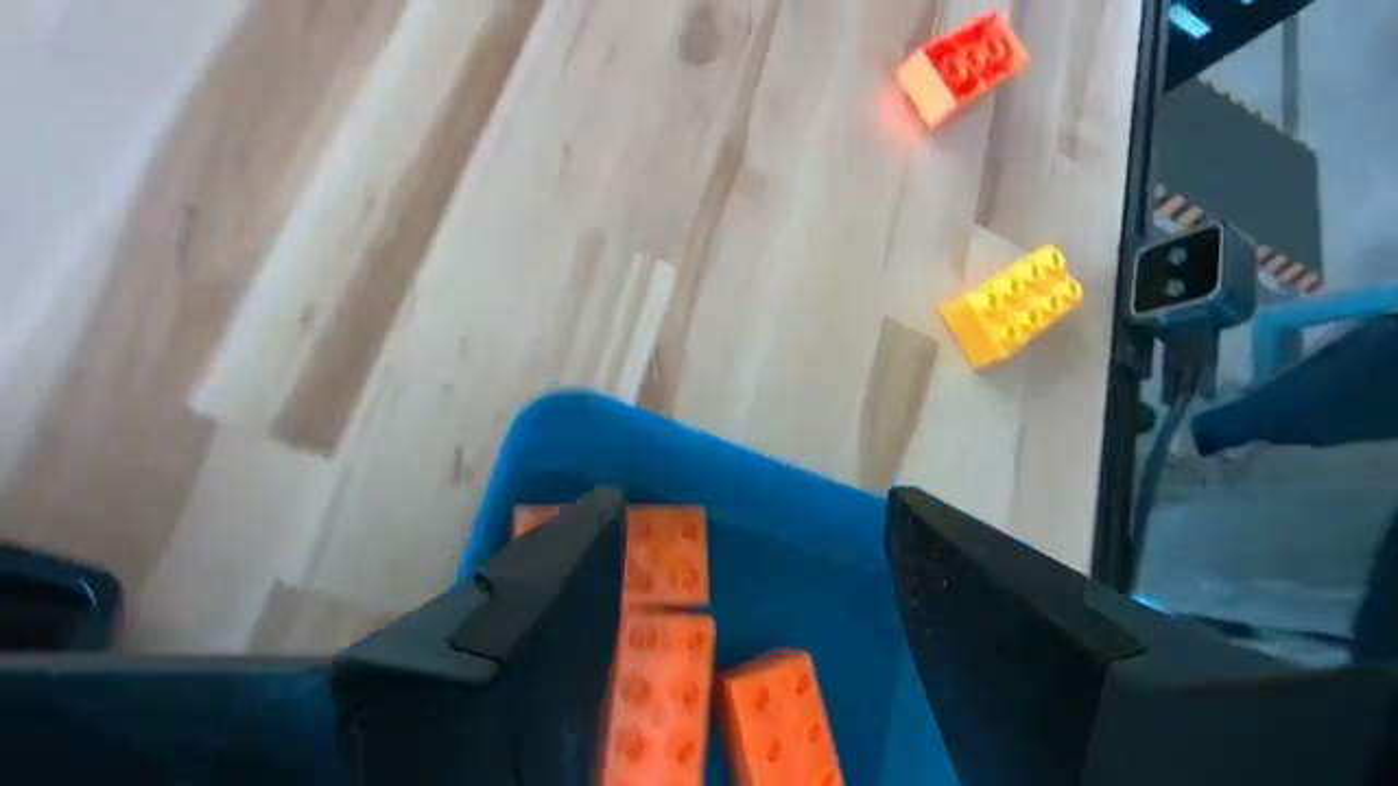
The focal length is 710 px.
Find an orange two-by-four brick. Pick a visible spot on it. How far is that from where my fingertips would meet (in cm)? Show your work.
Where the fingertips would meet: at (769, 523), depth ≈ 11.0 cm
Orange two-by-four brick: at (778, 734), depth ≈ 23.0 cm
Ahead = object depth - fingertip depth = 23.0 - 11.0 = 12.0 cm
Right of the fingertips ≈ 1.4 cm
Down from the fingertips ≈ 9.0 cm
Straight-line distance = sqrt(ahead^2 + right^2 + down^2) = sqrt(12.0^2 + 1.4^2 + 9.0^2) = 15.1 cm
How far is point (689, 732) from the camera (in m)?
0.22
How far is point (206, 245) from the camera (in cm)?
22.5
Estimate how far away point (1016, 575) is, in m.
0.08
